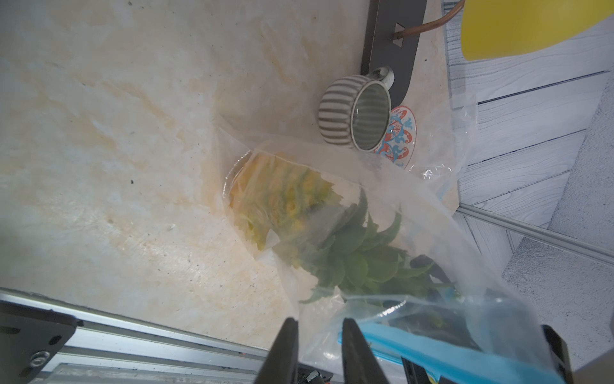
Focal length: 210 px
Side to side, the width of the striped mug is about 4 inches.
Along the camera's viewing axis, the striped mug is 11 inches out.
